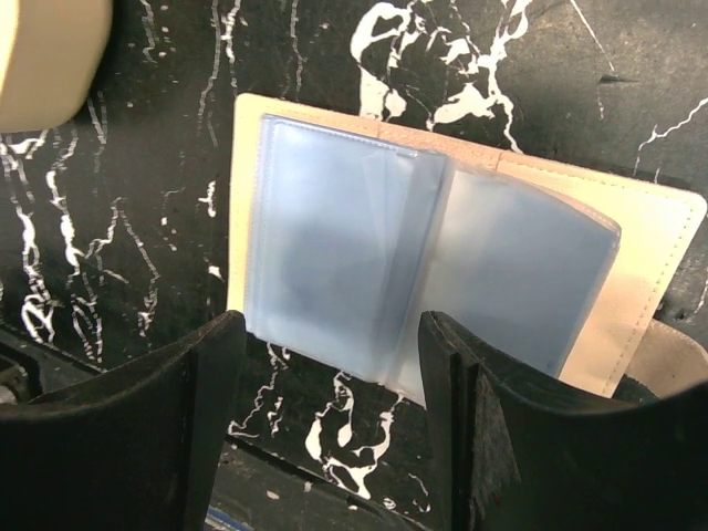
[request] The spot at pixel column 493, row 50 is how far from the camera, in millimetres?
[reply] Depth: 133 millimetres.
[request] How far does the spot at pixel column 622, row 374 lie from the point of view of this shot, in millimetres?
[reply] The spot at pixel column 622, row 374 sits about 145 millimetres away.
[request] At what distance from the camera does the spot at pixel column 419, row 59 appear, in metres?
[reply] About 0.141 metres.
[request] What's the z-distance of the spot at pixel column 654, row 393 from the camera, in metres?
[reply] The camera is 0.140 metres from the spot at pixel column 654, row 393.
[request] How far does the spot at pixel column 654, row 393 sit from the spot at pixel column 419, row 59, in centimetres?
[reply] ~13.3 centimetres
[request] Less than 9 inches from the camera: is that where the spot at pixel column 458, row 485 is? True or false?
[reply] True.
